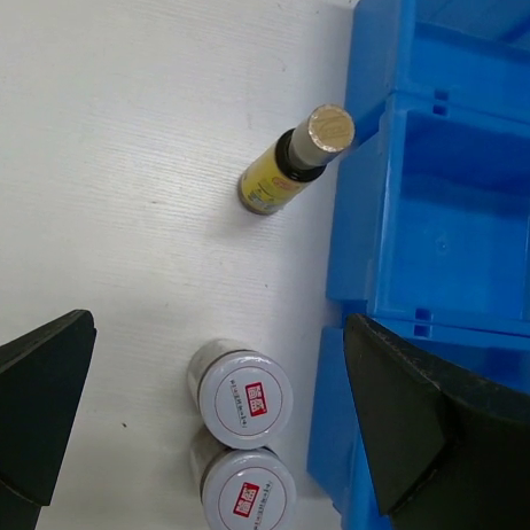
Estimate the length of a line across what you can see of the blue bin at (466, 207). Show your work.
Physical size ≈ 15.0 cm
Edges: (459, 326), (485, 115)
Size in pixels = sqrt((485 - 459)^2 + (326 - 115)^2) = 213 px
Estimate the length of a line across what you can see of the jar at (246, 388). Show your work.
Physical size ≈ 5.8 cm
Edges: (200, 410), (283, 372)
Size in pixels = sqrt((283 - 200)^2 + (410 - 372)^2) = 91 px
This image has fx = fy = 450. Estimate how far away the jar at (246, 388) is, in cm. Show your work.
Distance = focal length * physical size / size in pixels = 450 * 5.8 / 91 = 28.7 cm
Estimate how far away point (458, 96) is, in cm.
31.0
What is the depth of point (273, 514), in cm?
28.6
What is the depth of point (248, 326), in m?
0.385
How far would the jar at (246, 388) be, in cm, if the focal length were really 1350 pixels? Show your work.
Distance = focal length * physical size / size in pixels = 1350 * 5.8 / 91 = 86.0 cm
